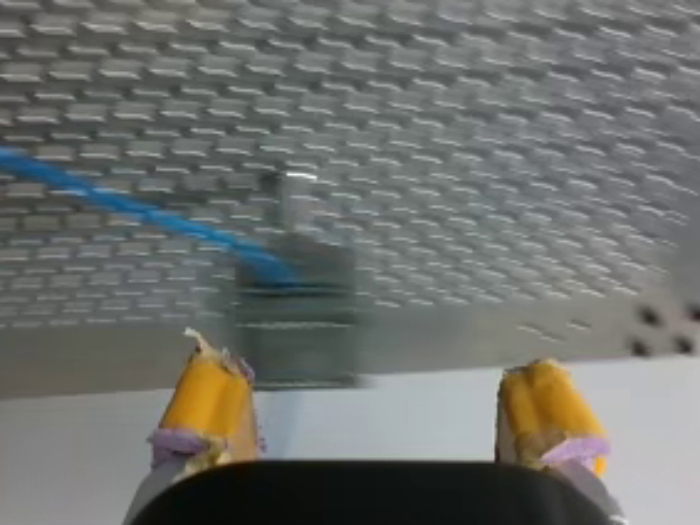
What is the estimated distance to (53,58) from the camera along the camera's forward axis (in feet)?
1.012

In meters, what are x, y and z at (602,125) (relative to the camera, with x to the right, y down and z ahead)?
(0.119, -0.065, 0.350)

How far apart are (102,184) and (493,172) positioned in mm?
187

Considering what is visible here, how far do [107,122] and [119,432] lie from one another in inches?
9.96

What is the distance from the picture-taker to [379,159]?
35.5 cm

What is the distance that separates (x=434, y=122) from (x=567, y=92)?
61 millimetres

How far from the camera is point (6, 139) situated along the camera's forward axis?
0.334 meters

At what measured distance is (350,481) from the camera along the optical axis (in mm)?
81

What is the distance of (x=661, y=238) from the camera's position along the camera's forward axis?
40.3cm

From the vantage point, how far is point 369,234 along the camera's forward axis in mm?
387

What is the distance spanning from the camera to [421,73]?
12.77 inches

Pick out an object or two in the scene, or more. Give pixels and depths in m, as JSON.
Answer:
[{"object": "clip-topped post", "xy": [298, 288], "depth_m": 0.412}]

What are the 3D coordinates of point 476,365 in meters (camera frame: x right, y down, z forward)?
(0.080, 0.065, 0.469)

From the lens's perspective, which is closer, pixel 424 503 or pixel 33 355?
pixel 424 503

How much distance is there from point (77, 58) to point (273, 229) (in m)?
0.121

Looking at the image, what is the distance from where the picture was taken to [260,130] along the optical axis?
0.339 m

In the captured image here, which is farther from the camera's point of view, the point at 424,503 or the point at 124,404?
the point at 124,404

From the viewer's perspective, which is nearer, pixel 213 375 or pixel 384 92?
pixel 213 375
